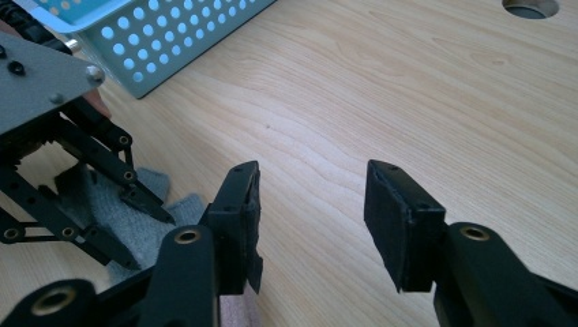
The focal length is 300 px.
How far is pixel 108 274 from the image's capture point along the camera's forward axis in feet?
0.659

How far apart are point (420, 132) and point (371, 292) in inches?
5.06

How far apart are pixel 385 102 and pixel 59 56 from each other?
0.734 ft

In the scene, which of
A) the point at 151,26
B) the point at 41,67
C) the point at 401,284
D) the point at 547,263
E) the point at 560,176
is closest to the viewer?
the point at 401,284

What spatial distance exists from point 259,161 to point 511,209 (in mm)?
179

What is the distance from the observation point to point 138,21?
9.68 inches

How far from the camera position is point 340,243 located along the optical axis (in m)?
0.196

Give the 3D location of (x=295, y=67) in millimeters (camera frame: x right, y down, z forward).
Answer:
(6, -94, 289)

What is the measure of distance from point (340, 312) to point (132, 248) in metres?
0.142

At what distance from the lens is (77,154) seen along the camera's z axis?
6.90 inches

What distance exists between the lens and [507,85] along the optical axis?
25.0 centimetres

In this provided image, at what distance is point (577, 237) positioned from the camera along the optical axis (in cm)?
18.2

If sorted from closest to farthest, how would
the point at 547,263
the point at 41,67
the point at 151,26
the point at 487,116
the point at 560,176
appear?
1. the point at 41,67
2. the point at 547,263
3. the point at 560,176
4. the point at 487,116
5. the point at 151,26

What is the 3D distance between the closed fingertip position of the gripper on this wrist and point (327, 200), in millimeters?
104

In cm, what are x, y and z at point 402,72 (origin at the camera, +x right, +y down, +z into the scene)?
(10.5, -8.3, 27.0)

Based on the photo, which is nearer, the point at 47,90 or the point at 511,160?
the point at 47,90

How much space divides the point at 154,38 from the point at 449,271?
0.942ft

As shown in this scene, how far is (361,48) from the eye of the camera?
0.963 feet

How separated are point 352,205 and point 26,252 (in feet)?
0.792

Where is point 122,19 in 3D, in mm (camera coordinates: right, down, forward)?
(-133, -115, 236)

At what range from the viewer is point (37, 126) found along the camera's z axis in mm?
149

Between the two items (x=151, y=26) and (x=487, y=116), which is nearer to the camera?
(x=487, y=116)

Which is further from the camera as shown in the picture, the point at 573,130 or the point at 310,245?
the point at 573,130

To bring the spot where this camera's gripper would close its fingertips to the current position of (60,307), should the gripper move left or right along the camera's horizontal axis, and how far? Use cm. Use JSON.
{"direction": "left", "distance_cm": 4.8}

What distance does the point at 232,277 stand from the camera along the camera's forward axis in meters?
0.073

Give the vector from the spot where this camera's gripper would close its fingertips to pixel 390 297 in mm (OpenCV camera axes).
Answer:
(52, 74, 64)

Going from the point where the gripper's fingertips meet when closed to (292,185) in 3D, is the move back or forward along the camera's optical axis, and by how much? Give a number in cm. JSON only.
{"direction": "forward", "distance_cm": 11.0}
